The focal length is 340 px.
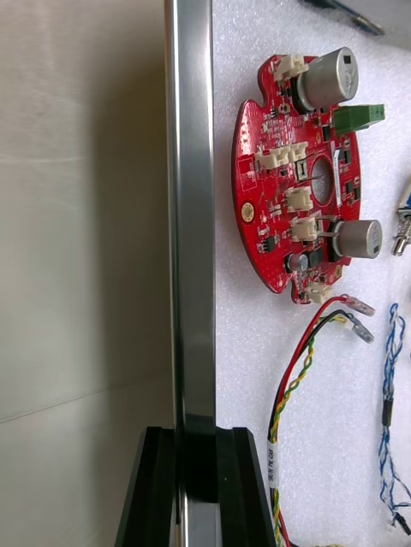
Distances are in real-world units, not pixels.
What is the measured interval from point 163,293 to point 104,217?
0.134 feet

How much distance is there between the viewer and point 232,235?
0.167 meters

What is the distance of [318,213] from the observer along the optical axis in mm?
184

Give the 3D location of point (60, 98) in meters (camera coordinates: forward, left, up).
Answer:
(0.119, 0.049, 0.062)

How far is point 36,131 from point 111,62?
0.039 metres

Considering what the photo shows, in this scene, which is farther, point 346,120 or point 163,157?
point 346,120

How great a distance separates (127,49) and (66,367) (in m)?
0.126

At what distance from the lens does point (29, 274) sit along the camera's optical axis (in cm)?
12.3

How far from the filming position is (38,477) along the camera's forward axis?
133 millimetres

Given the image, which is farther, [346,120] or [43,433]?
[346,120]

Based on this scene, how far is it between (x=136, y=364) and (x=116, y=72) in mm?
118

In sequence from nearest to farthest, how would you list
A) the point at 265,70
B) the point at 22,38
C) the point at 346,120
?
the point at 22,38 → the point at 265,70 → the point at 346,120

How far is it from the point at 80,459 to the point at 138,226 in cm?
10.2

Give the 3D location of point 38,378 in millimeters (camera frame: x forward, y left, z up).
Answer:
(129, 61, -40)

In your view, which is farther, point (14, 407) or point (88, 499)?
point (88, 499)

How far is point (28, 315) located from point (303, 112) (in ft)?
0.512

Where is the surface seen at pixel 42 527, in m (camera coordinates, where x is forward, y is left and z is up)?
(0.136, 0.063, -0.104)

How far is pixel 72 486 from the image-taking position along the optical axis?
141mm

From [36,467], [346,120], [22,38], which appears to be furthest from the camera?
[346,120]

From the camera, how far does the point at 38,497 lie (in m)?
0.133

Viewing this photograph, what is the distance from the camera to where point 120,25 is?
4.91 inches

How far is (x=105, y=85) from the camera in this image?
0.412ft

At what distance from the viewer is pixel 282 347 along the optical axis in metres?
0.199
